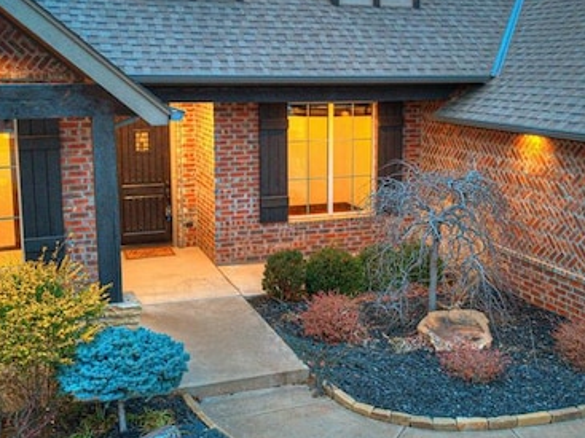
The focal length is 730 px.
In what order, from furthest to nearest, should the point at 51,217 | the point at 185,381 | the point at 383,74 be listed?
1. the point at 383,74
2. the point at 51,217
3. the point at 185,381

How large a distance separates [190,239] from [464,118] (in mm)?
5212

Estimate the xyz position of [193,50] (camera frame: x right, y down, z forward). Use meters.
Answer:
(-1.40, -2.40, 10.23)

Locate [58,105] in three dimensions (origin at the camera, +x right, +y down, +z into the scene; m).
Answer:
(-2.56, -1.24, 7.98)

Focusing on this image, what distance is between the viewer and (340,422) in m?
7.06

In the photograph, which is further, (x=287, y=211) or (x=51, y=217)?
(x=287, y=211)

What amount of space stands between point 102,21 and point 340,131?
4.32 m

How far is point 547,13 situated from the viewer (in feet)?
38.1

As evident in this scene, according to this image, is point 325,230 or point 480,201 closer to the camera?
point 480,201

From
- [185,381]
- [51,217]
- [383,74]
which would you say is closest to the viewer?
[185,381]

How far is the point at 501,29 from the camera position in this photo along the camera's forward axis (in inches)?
477

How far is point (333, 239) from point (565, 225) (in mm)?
4090

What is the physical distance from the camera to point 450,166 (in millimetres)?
12023

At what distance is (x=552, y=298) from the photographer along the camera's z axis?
972cm

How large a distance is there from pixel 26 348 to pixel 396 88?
7199 mm

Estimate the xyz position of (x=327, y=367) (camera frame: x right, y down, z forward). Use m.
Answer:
(0.39, 1.62, 8.07)

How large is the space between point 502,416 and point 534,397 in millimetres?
581

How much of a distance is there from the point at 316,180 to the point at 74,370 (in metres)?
6.77

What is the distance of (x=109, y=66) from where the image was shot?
7567 millimetres

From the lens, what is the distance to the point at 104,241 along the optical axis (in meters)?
8.37

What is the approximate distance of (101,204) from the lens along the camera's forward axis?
325 inches

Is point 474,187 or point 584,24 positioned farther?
point 584,24

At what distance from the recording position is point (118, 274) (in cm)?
851
